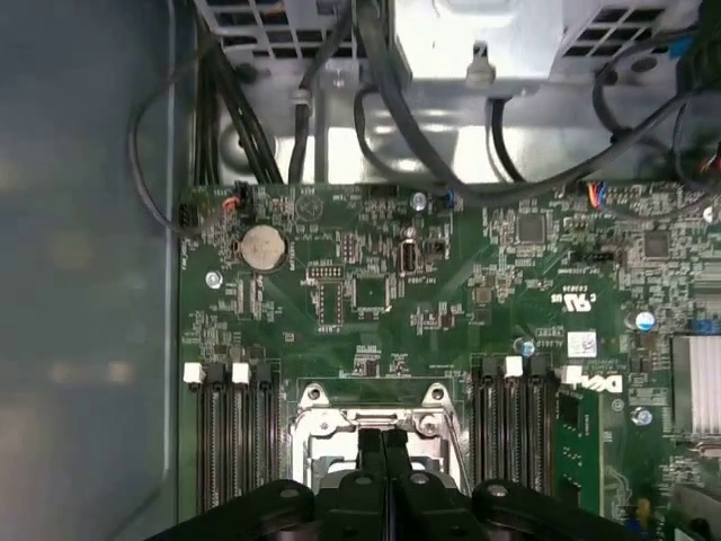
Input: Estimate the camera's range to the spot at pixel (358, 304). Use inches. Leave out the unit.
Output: 8.1
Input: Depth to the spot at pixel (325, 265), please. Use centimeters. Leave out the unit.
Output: 20.6
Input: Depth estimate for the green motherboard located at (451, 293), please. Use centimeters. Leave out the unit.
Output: 20.5
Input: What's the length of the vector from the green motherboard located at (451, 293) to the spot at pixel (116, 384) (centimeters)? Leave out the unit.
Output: 14.0
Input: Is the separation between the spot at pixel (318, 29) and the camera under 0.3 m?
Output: Yes.
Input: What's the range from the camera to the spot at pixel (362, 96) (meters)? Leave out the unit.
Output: 0.221
